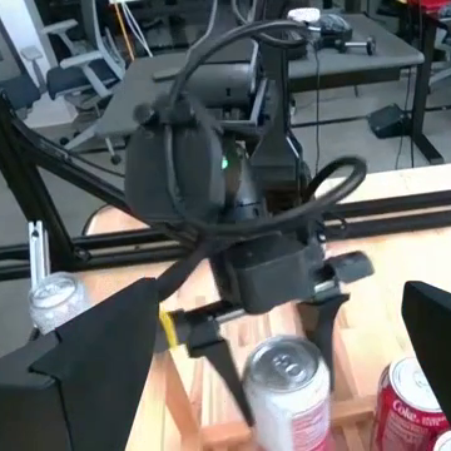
gripper aim correction toward the red can @ x=411, y=419 (inches; use signs: + is right and down) ... [4.3, 7.5]
fingertip-to-silver lid @ x=283, y=361 distance (inches) ... 8.2
forward reach from the jaw tips to the red can @ x=411, y=419 (inches) ... 5.5
